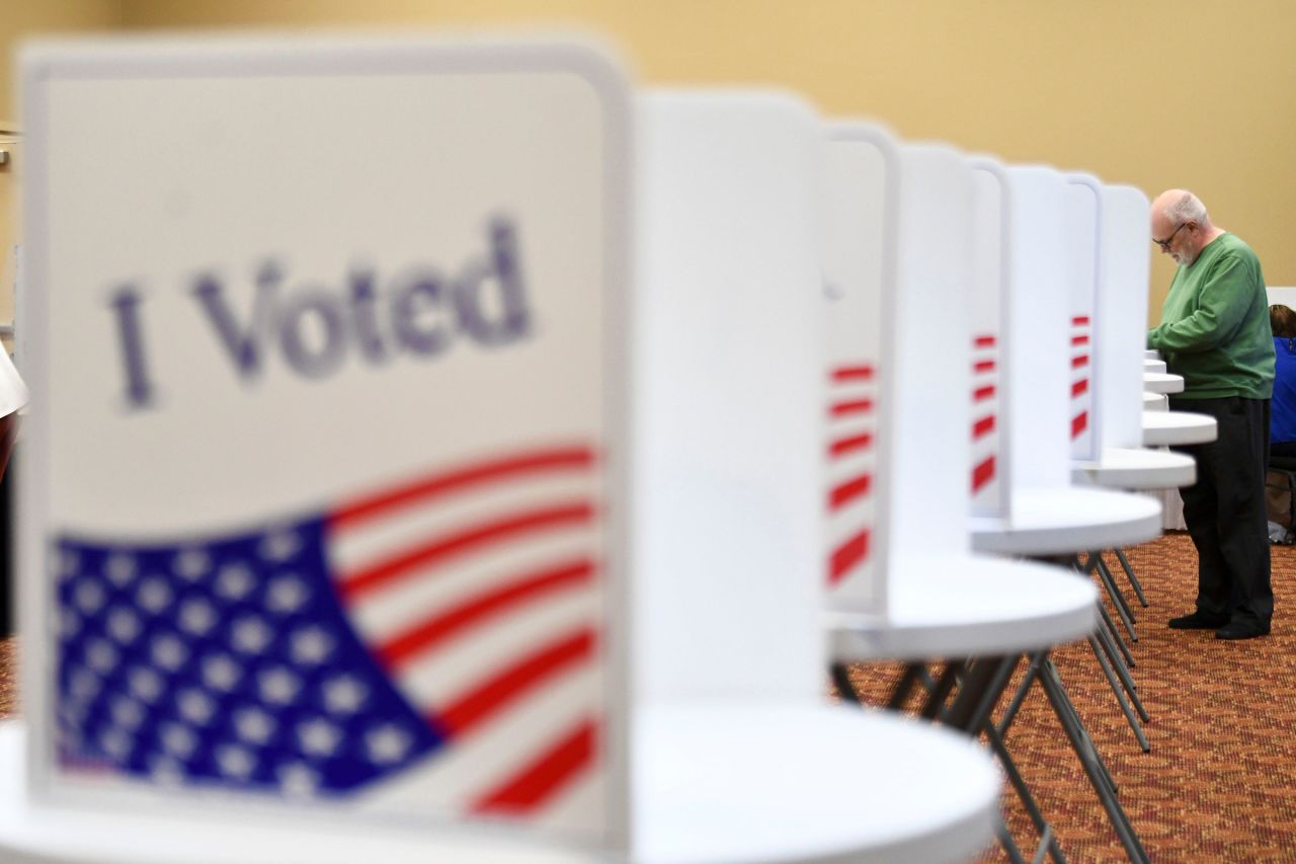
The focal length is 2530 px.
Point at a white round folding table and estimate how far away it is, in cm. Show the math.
Position in the image: (966, 613)
Opposite edges: (828, 631), (1096, 595)
Apparent size = sqrt((1096 - 828)^2 + (631 - 595)^2) = 270 px
True size: about 36.5 cm
Distance from the camera = focal length * true size / apparent size = 2530 * 36.5 / 270 = 342.0 cm
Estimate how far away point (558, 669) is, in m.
2.54
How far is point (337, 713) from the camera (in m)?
2.58
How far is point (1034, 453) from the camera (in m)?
4.56
